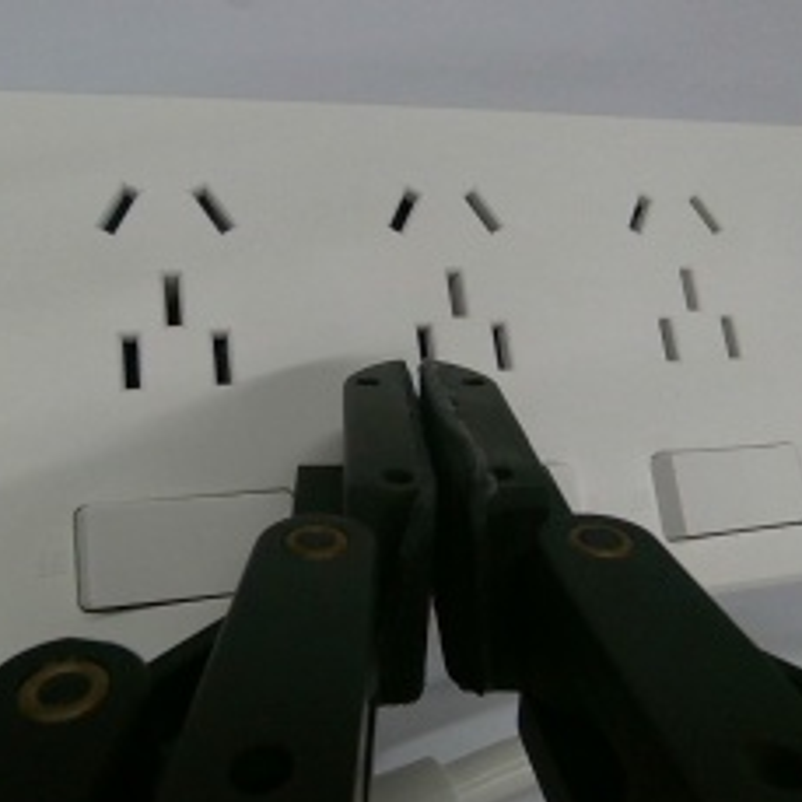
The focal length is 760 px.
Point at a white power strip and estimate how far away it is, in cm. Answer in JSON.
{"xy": [110, 274], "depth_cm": 10.6}
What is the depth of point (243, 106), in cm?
11.7
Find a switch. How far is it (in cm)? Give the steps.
Pixel: (733, 488)
Opposite edges: (726, 448), (737, 532)
Span in the image = √((737 − 726)² + (532 − 448)²) = 85 px
Actual span ≈ 1.4 cm
Distance = focal length × actual span / span in the image = 760 × 1.4 / 85 = 12.5 cm
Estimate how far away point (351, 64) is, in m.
0.153
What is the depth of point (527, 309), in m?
0.121
